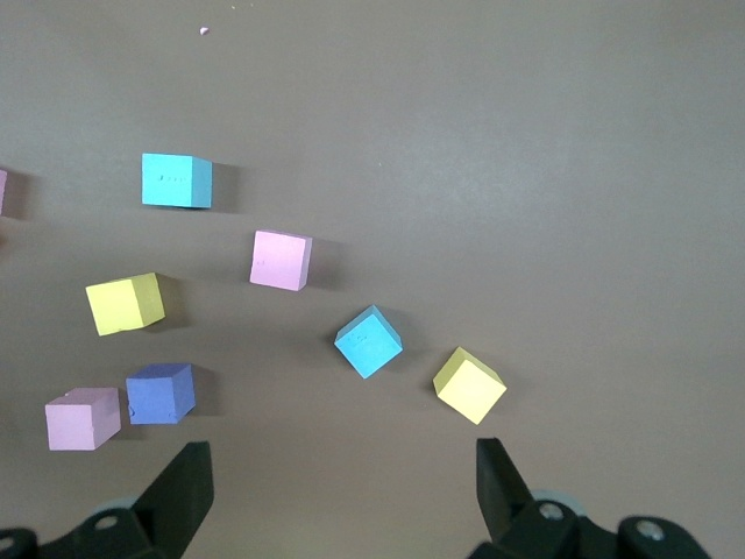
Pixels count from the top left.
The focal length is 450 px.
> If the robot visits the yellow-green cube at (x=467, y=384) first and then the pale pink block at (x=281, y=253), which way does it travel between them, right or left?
left
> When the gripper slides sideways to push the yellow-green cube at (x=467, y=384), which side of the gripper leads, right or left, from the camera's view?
right
